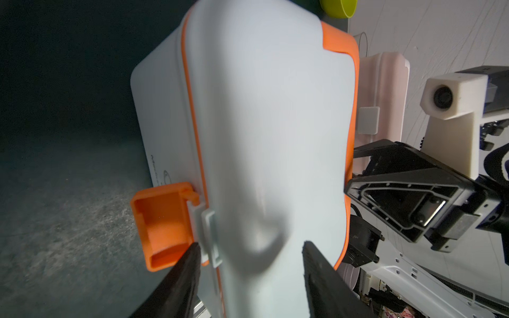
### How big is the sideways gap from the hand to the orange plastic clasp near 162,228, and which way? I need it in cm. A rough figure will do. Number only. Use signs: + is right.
-5

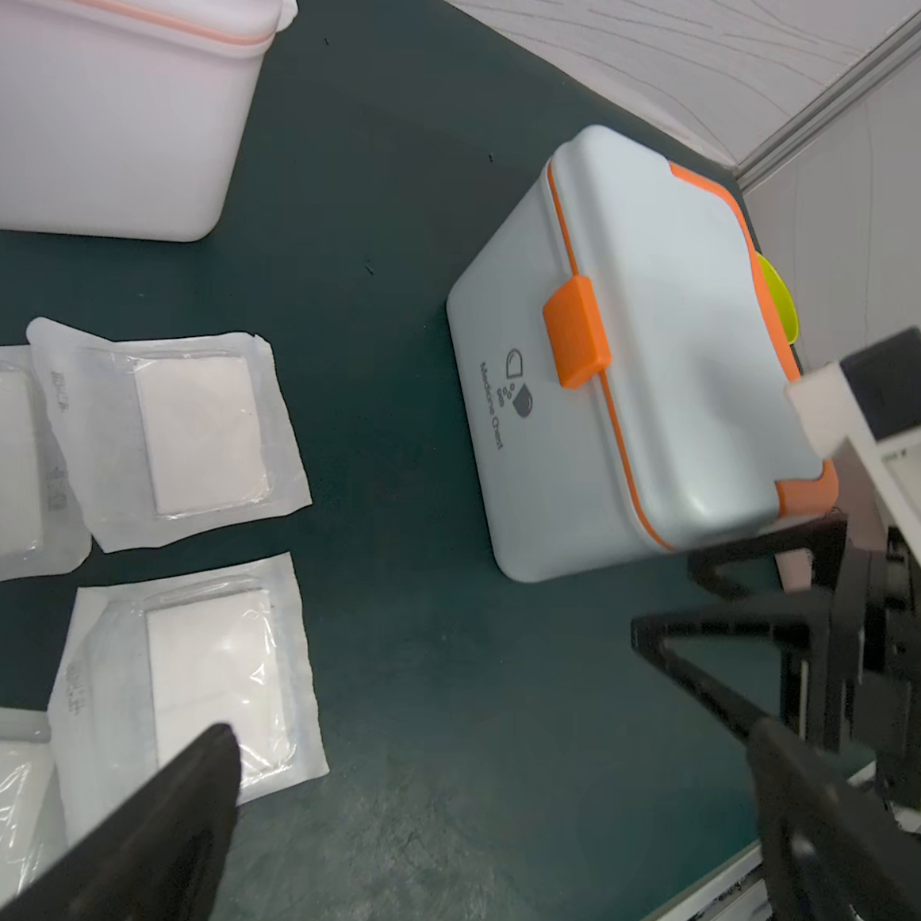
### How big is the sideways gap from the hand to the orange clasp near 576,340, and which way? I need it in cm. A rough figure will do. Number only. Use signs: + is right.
+4

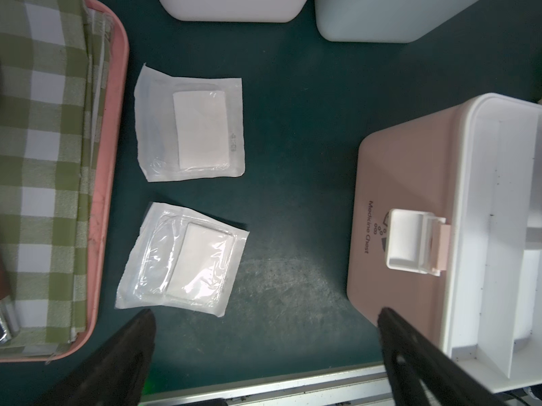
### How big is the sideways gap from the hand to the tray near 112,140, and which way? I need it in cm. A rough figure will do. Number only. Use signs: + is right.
-14

